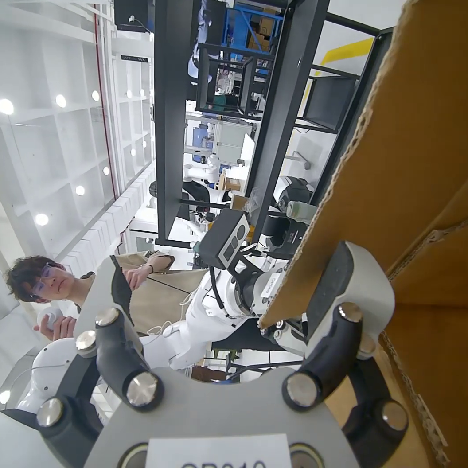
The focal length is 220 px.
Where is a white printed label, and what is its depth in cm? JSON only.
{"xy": [267, 450], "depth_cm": 4.6}
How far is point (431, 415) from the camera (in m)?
0.131
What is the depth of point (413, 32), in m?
0.063
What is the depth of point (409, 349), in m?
0.169
